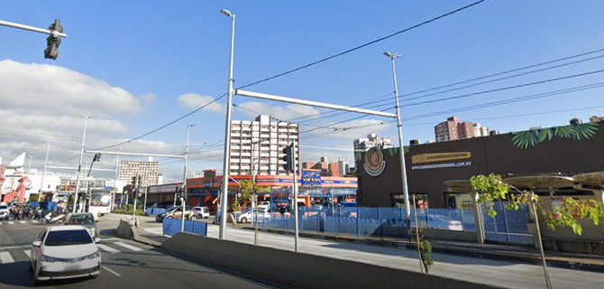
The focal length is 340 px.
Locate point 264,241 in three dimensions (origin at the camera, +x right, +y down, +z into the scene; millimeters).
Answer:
(-2491, 6280, 22188)

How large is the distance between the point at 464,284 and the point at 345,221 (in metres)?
18.6

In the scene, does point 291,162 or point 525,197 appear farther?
point 291,162

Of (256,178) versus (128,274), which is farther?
(256,178)

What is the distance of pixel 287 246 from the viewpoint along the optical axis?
791 inches

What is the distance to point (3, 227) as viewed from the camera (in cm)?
3100

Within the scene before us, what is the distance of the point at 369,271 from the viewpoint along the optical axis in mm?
8584

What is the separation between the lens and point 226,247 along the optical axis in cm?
1374

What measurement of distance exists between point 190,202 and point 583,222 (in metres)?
62.4

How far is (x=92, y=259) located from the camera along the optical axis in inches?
384

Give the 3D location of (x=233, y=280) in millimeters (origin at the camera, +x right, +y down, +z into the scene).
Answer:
(-2215, 4349, 10961)

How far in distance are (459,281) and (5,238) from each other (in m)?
27.0

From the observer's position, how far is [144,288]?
30.8 feet

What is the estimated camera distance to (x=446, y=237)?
22198mm

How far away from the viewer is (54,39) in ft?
28.4

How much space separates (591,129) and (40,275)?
3207cm

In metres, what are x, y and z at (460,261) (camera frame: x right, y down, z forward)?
(6.83, 5.06, 15.45)

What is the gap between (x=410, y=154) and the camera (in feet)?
112

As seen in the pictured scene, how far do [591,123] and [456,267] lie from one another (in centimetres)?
1926

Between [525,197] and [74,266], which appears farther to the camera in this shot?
[74,266]

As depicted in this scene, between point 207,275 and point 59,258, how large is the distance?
4.48 m

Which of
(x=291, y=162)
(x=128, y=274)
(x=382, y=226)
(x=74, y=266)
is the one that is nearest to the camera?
(x=74, y=266)

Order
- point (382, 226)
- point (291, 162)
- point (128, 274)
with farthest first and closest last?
point (382, 226), point (291, 162), point (128, 274)
